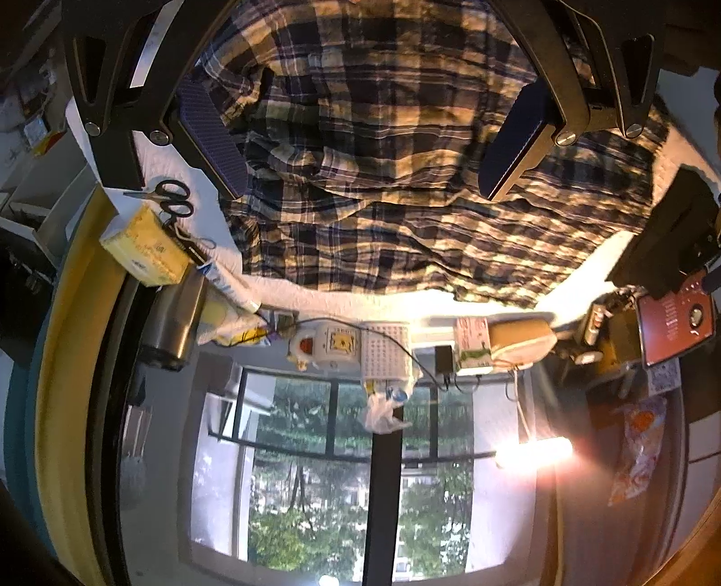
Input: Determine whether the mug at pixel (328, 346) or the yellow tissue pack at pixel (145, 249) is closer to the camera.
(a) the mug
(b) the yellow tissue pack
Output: (b)
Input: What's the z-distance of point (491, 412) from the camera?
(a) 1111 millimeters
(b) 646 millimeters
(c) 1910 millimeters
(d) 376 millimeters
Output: (c)
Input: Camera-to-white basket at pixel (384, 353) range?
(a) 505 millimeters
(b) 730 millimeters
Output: (a)
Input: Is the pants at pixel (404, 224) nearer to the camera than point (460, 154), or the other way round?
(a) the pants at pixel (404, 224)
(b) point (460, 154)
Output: (b)
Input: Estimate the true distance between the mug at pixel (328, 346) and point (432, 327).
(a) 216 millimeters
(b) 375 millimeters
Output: (a)
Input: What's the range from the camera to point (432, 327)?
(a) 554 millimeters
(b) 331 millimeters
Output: (a)
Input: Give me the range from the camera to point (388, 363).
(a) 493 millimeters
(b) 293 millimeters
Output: (a)
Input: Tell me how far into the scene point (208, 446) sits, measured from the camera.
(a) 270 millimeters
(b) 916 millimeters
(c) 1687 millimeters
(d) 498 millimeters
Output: (c)
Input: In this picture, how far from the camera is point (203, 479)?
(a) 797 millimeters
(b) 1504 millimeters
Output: (b)
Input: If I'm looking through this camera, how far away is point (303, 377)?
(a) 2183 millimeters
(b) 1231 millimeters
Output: (a)
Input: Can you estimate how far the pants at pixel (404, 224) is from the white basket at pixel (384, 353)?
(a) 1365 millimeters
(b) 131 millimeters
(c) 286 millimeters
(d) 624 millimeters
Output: (c)
